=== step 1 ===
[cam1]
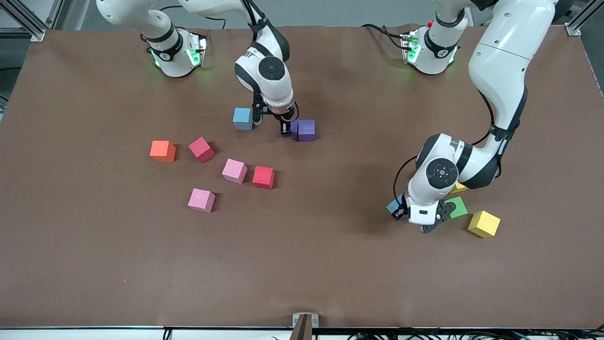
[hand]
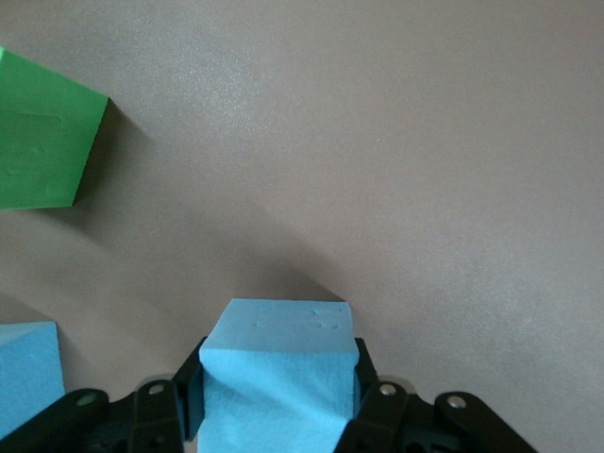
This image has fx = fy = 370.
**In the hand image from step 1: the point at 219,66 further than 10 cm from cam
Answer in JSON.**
{"answer": true}

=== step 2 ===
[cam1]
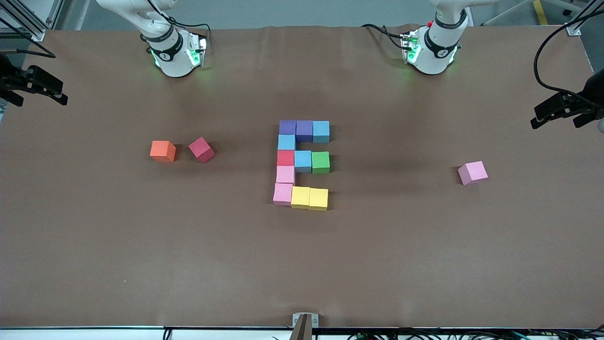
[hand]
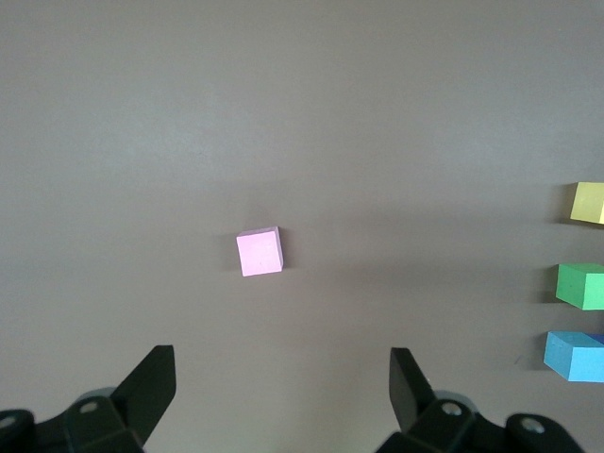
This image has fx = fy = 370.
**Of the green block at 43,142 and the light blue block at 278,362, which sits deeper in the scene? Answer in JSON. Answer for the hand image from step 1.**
{"answer": "green block"}

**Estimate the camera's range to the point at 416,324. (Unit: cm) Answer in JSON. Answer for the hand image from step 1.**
{"answer_cm": 18.6}

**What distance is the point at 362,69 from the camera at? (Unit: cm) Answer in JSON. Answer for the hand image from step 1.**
{"answer_cm": 17.5}

